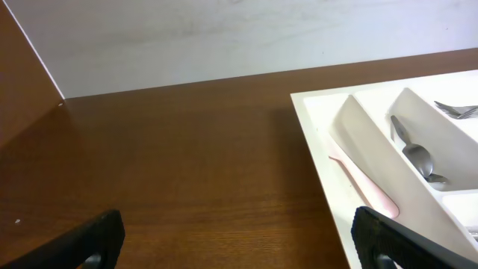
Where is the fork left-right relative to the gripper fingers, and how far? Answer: 33.4 cm to the right
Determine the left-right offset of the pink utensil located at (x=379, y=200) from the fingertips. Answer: 15.7 cm to the right
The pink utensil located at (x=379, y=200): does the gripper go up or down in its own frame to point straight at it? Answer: down
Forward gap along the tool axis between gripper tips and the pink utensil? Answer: about 14.0 cm
